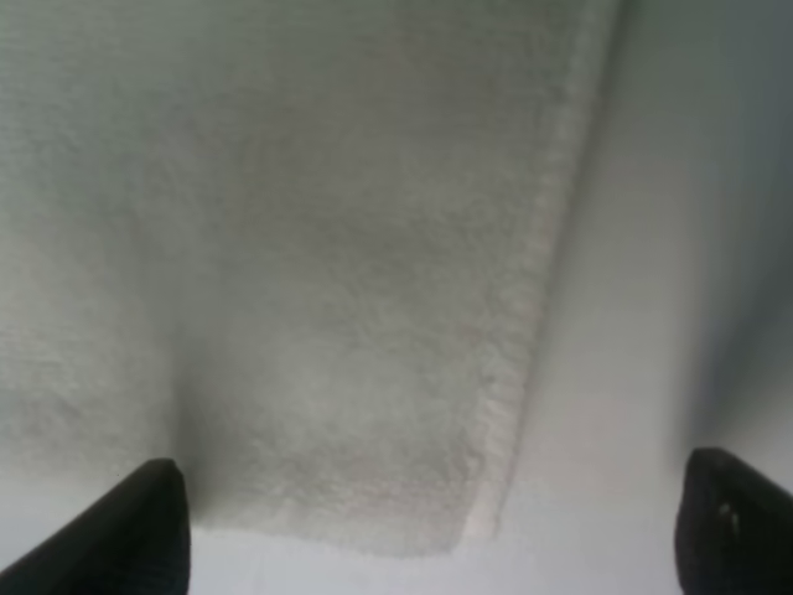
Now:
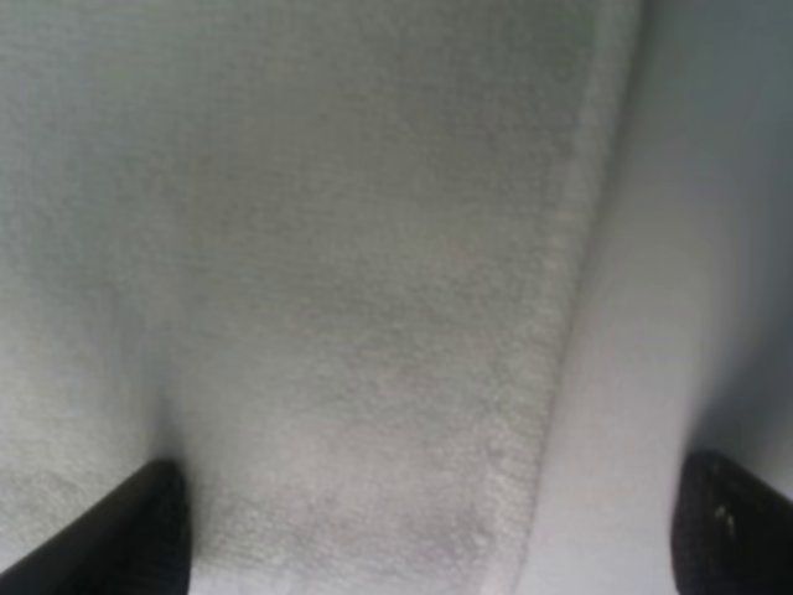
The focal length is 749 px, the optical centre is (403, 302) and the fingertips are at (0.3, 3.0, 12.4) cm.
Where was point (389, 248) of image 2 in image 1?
[392, 183]
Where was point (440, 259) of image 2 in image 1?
[439, 194]
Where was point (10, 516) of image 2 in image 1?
[15, 439]
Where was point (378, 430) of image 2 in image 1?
[376, 354]
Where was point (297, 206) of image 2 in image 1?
[307, 140]
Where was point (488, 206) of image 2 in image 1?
[485, 144]
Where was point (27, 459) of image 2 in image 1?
[37, 381]
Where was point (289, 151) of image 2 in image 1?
[302, 90]
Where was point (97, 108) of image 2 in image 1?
[124, 47]
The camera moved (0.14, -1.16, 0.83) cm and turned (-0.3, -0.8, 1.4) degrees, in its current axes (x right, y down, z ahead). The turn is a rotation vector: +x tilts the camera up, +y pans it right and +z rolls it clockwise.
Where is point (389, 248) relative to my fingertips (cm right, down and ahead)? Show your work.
In image 1: (392, 183)
Lens distortion: small
Without the rotation = (392, 183) rotated by (0.3, 0.8, -1.4) degrees = (399, 179)
Parallax in y = 179 - 248 = -69 px
Pixels from centre = 179 - 302 = -123 px
Depth = (focal length × move down - pixels from centre × move ahead) / parallax = (749 × (-1.16) - (-123) × 0.83) / (-69) = (-868.84 - (-102.09)) / (-69) = -766.75 / (-69) = 11.1 cm
Right of the camera = (x - centre x) × depth / focal length = (389 - 403) × 11.1 / 749 = -0.2 cm
Down from the camera = (y - centre y) × depth / focal length = (248 - 302) × 11.1 / 749 = -0.8 cm
Offset = (right, down, depth) - fingertips = (-0.2, -0.8, 11.1) - (0.3, 3.0, 12.4) = (-0.5, -3.8, -1.3) cm
Would the fingertips close on that exact spot? no
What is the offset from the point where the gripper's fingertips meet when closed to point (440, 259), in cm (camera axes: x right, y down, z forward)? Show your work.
In image 1: (439, 194)
Lens distortion: small
Without the rotation = (439, 194) rotated by (0.3, 0.8, -1.4) degrees = (447, 189)
Parallax in y = 189 - 259 = -70 px
Pixels from centre = 189 - 302 = -113 px
Depth = (focal length × move down - pixels from centre × move ahead) / parallax = (749 × (-1.16) - (-113) × 0.83) / (-70) = (-868.84 - (-93.79)) / (-70) = -775.05 / (-70) = 11.1 cm
Right of the camera = (x - centre x) × depth / focal length = (440 - 403) × 11.1 / 749 = 0.5 cm
Down from the camera = (y - centre y) × depth / focal length = (259 - 302) × 11.1 / 749 = -0.6 cm
Offset = (right, down, depth) - fingertips = (0.5, -0.6, 11.1) - (0.3, 3.0, 12.4) = (0.2, -3.6, -1.3) cm
Would the fingertips close on that exact spot? no
